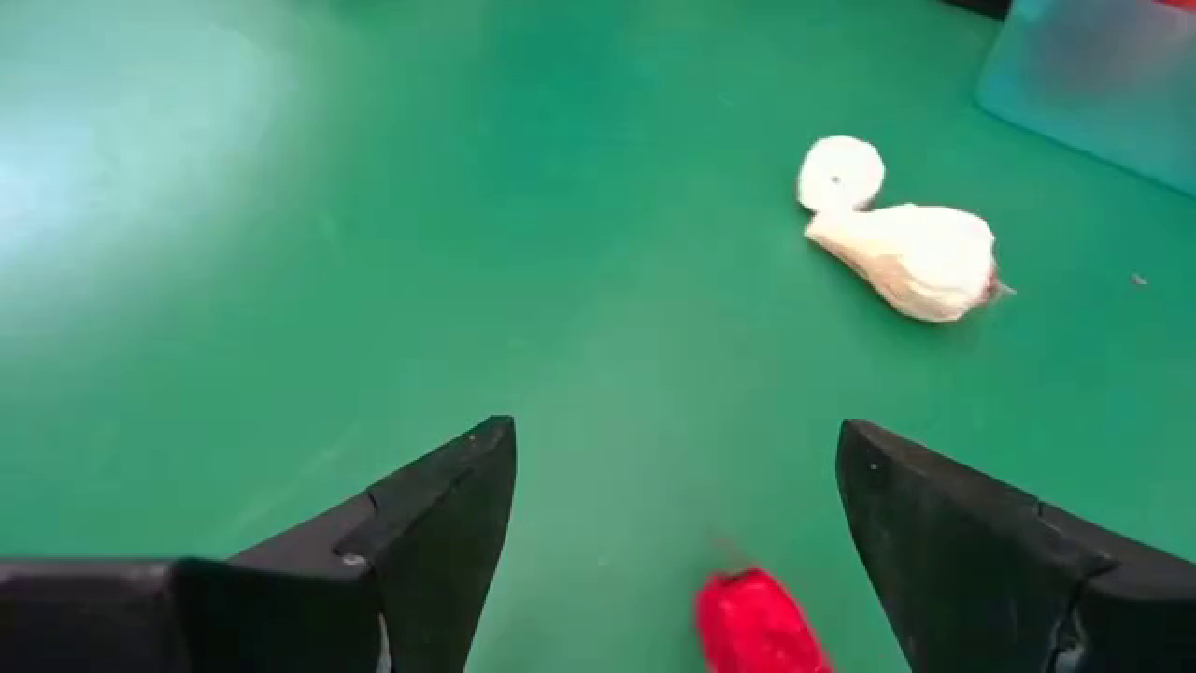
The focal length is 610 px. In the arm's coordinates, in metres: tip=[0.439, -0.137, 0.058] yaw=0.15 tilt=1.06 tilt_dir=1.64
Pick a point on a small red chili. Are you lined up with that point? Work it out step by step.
Small red chili: pixel (759, 619)
Spot straight below the gripper: (607, 578)
Error right in the image ≈ 0.038 m
Error up in the image ≈ -0.012 m
Image right, in the arm's axes = (cos(yaw), sin(yaw)) = (cos(0.15), sin(0.15)) = (0.989, 0.149)
Image up, in the arm's axes = (-sin(yaw), cos(yaw)) = (-0.149, 0.989)
Move = error right × image right + error up × image up = 0.038 × (0.989, 0.149) + (-0.012) × (-0.149, 0.989) = (0.039, -0.006) m
New position = tip + move = (0.439, -0.137) + (0.039, -0.006) = (0.478, -0.143) m
Length of the move = √(0.039² + (-0.006)²) = 0.039 m
Lined up (within 0.02 m)? 0.039 ≥ 0.02, so no
